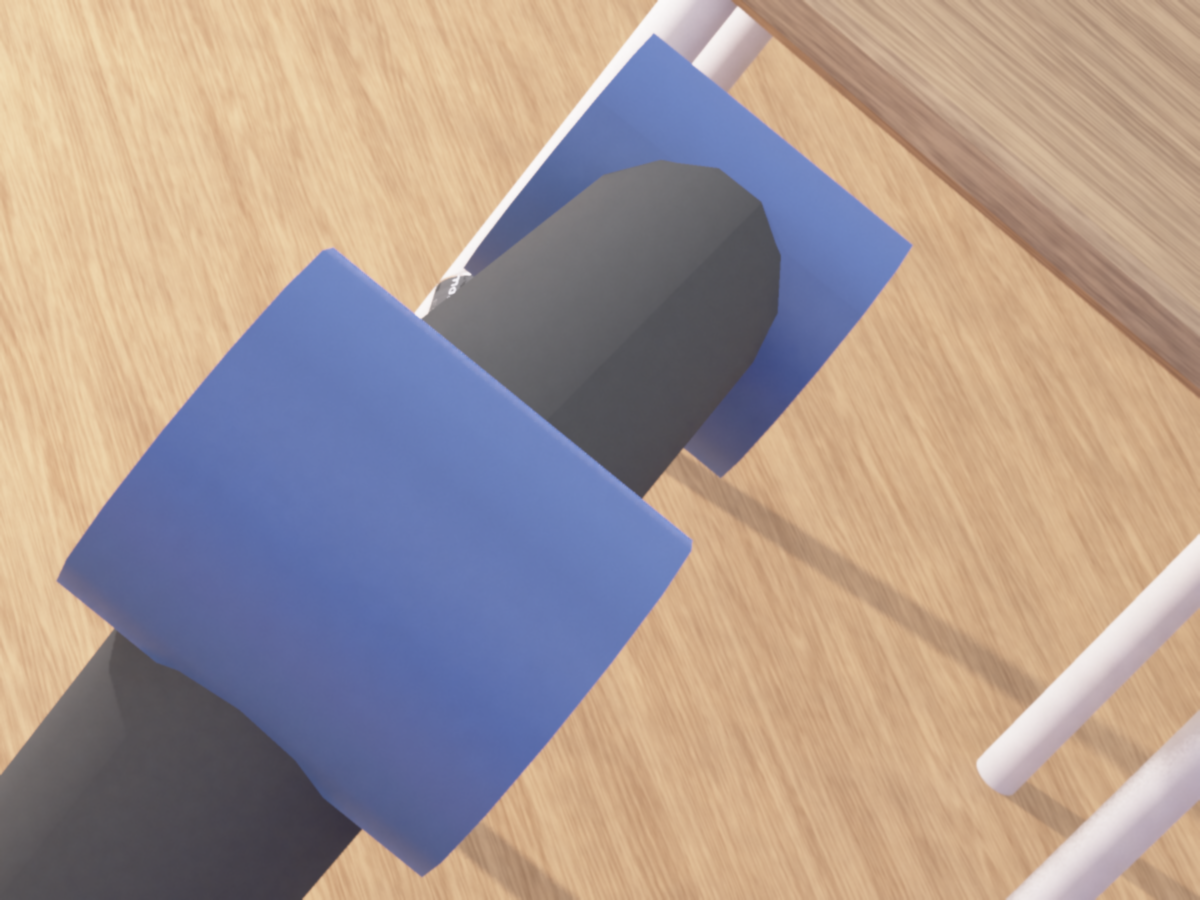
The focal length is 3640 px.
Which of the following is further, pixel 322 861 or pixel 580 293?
pixel 580 293

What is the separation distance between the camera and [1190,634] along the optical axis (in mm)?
2346

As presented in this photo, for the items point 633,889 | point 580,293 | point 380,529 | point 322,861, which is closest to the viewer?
point 380,529

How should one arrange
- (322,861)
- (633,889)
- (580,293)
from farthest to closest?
(633,889)
(580,293)
(322,861)

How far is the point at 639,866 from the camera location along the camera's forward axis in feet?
5.992

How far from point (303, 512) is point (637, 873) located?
43.42 inches

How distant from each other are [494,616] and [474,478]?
0.029 m

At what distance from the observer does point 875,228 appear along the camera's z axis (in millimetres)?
1089

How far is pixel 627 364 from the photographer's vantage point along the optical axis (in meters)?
0.885

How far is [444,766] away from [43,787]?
0.107 m

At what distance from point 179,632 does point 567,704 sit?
0.273ft

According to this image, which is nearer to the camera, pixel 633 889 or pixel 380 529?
pixel 380 529

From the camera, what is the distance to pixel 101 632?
170.7cm

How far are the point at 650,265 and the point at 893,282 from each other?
1508mm

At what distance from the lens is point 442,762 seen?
2.447ft

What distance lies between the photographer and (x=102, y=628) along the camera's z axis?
171.0 centimetres

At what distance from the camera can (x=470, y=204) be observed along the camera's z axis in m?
2.188

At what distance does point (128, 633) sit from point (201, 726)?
25mm

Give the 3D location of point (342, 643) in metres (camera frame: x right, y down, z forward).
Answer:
(-0.053, 0.039, 0.743)

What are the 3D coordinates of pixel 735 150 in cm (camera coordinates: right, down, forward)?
(4.0, -8.8, 107.4)

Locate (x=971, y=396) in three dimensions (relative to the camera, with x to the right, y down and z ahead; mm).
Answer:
(245, -35, 2398)

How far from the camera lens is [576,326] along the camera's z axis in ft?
2.874
